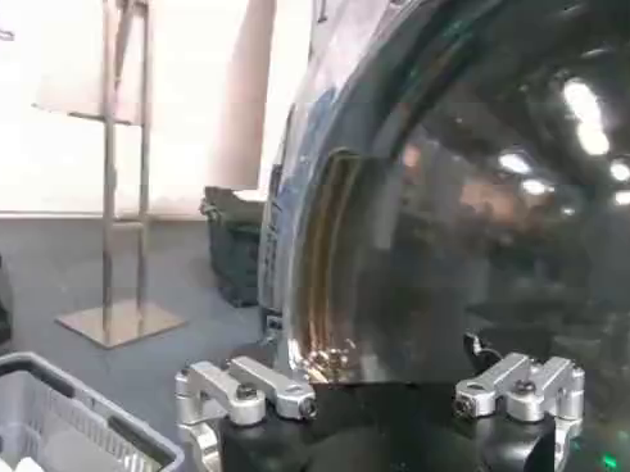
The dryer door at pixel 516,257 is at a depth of 0.234m.
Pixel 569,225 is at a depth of 0.225m.
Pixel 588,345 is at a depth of 0.230m.
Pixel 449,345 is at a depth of 0.246m.
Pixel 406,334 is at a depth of 0.252m.
